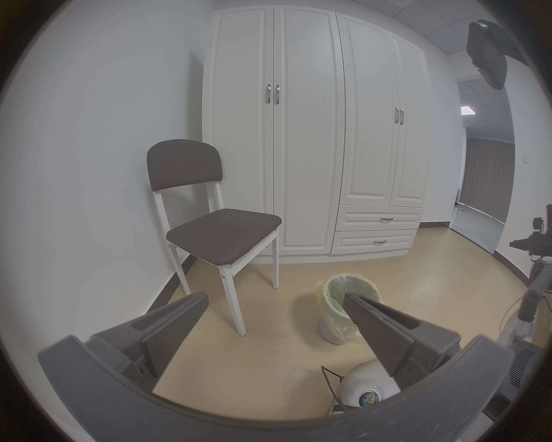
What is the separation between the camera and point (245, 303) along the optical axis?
72.2cm

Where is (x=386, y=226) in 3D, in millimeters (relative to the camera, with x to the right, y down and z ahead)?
(808, 31, 931)

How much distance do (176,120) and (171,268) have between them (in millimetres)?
929

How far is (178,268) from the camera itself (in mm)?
592

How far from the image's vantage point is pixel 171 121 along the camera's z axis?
26.96 inches

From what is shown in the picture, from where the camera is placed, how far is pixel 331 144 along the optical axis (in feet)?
2.434

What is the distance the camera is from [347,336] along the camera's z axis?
0.387 m

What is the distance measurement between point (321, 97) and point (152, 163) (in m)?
0.865

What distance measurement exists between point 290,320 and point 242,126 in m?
1.009

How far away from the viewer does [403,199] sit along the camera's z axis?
856 mm

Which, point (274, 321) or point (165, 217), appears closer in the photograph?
point (165, 217)

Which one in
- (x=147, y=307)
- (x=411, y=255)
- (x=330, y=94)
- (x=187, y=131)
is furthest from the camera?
(x=411, y=255)

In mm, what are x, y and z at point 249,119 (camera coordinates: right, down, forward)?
(-137, -540, 688)

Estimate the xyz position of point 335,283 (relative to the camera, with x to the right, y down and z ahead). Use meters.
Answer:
(0.252, 0.259, 0.571)

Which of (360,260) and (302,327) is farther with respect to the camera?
(360,260)

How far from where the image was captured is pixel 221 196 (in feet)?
2.672

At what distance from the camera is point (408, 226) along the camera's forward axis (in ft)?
3.067

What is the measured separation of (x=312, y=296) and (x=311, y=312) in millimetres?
107

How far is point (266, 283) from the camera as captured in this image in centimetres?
86.7

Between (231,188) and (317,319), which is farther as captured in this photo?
(231,188)

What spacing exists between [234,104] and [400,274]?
5.000 ft

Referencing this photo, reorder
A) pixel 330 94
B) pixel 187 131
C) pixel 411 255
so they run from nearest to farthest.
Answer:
pixel 330 94
pixel 187 131
pixel 411 255

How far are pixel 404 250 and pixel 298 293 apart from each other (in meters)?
1.034
